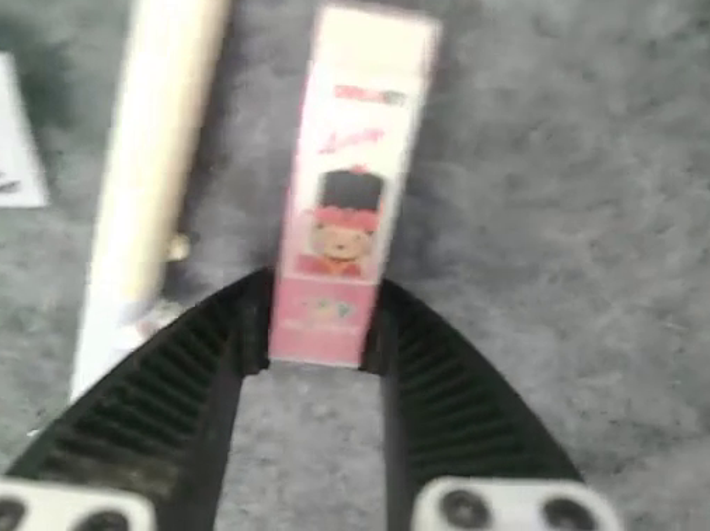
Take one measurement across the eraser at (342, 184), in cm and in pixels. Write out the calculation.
True size ≈ 1.7 cm
Edge pixels: (290, 176), (401, 195)
Size in pixels = √((401 - 290)² + (195 - 176)²) = 113 px
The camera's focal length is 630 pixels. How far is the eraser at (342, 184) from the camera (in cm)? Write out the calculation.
Depth = focal length · true size / size in pixels = 630 · 1.7 / 113 = 9.5 cm
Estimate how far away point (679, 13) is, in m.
0.097
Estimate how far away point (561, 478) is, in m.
0.081
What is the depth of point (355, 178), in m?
0.093
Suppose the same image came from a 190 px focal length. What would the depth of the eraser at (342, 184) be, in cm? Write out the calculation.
Depth = focal length · true size / size in pixels = 190 · 1.7 / 113 = 2.9 cm
